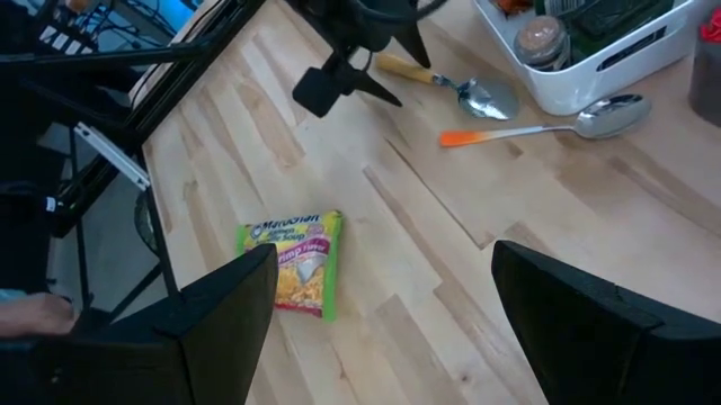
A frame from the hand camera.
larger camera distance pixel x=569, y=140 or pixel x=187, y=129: Pixel x=187, y=129
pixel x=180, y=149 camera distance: 631mm
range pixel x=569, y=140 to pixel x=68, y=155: 3928mm
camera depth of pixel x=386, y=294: 359mm
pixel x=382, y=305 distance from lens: 358mm
